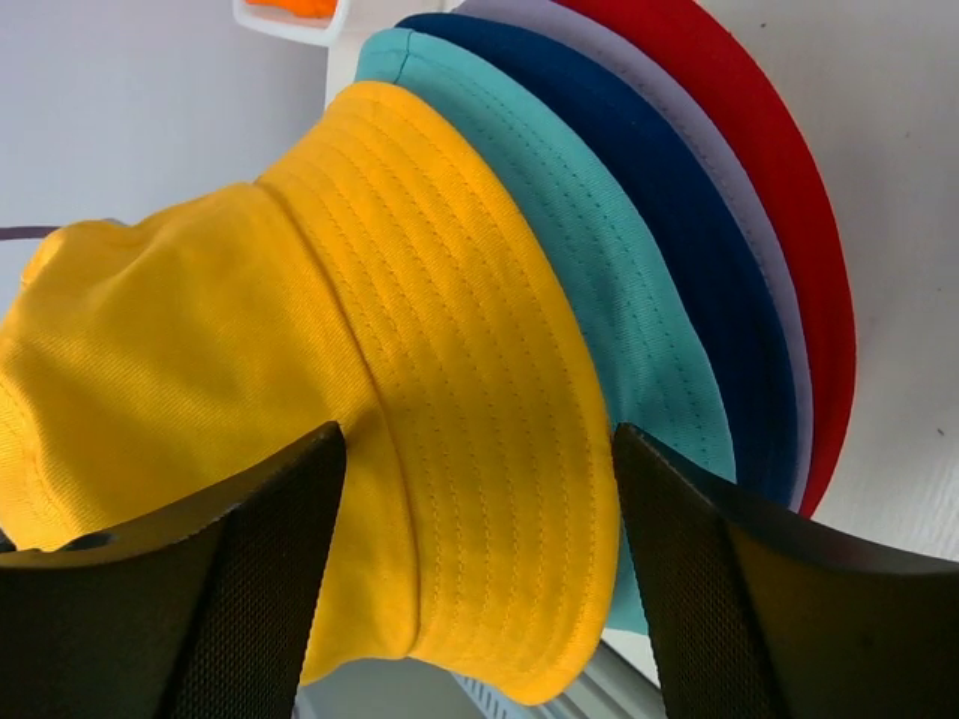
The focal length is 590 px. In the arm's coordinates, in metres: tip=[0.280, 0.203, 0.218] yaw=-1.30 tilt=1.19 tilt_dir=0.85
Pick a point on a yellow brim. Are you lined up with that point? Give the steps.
Yellow brim: at (495, 435)
Where the gripper would land if lowered straight down: (469, 425)
Gap right in the image ≈ 0.011 m
Gap up in the image ≈ -0.002 m
Image right, in the arm's axes = (cos(yaw), sin(yaw)) = (cos(-1.30), sin(-1.30)) = (0.267, -0.964)
Image up, in the arm's axes = (-sin(yaw), cos(yaw)) = (0.964, 0.267)
Move = gap right × image right + gap up × image up = 0.011 × (0.267, -0.964) + (-0.002) × (0.964, 0.267) = (0.001, -0.011) m
Goal = tip + move = (0.280, 0.203) + (0.001, -0.011) = (0.281, 0.192) m
Distance to move = √(0.001² + (-0.011)²) = 0.011 m
Lined up (within 0.02 m)? 0.011 < 0.02, so yes
